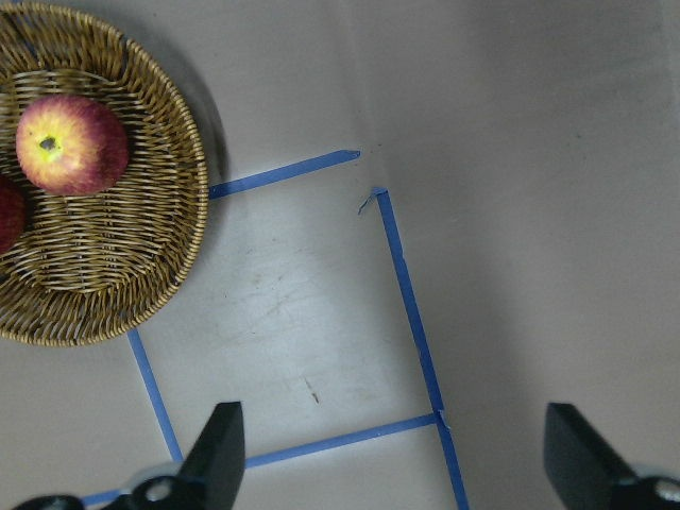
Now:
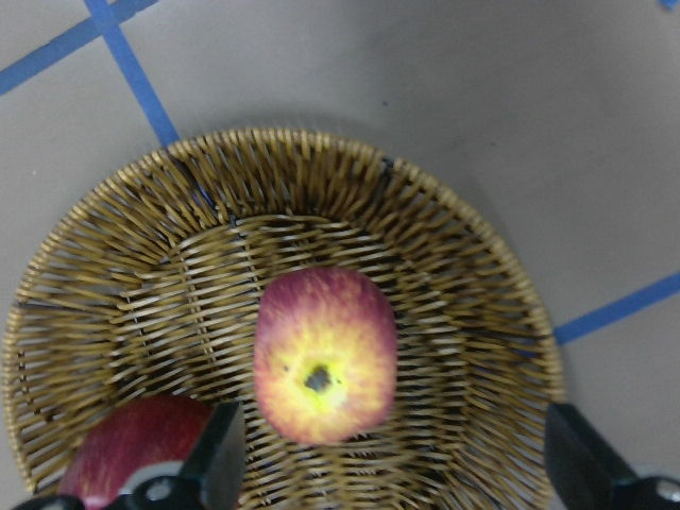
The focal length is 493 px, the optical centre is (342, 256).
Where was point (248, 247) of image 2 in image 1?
[55, 86]
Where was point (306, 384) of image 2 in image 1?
[40, 144]
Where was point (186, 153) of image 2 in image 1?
[10, 11]
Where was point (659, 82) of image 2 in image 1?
[318, 36]
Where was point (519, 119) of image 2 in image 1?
[232, 41]
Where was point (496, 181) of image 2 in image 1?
[214, 77]
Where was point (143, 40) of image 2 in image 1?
out of view
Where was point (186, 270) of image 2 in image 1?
[15, 94]
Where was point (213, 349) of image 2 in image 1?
hidden
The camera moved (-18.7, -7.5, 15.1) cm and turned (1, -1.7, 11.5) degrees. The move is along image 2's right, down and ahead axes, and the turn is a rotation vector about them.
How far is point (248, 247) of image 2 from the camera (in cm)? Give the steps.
In image 1: (55, 86)
Lens distortion: small
With the camera's turn undone = (55, 86) rotated by (-1, 1.7, -11.5) degrees = (49, 156)
Shift in x = 49 - 248 = -199 px
Pixels from centre = 49 - 342 = -293 px
Depth = (focal length * move right - pixels from centre * move ahead) / shift = (493 * (-18.7) - (-293) * 15.1) / (-199) = (-9219.1 - (-4424.3)) / (-199) = -4794.8 / (-199) = 24.1 cm
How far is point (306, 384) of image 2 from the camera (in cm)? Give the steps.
In image 1: (40, 144)
Lens distortion: small
With the camera's turn undone = (40, 144) rotated by (-1, 1.7, -11.5) degrees = (46, 214)
Shift in x = 46 - 306 = -260 px
Pixels from centre = 46 - 342 = -296 px
Depth = (focal length * move right - pixels from centre * move ahead) / shift = (493 * (-18.7) - (-296) * 15.1) / (-260) = (-9219.1 - (-4469.6)) / (-260) = -4749.5 / (-260) = 18.3 cm
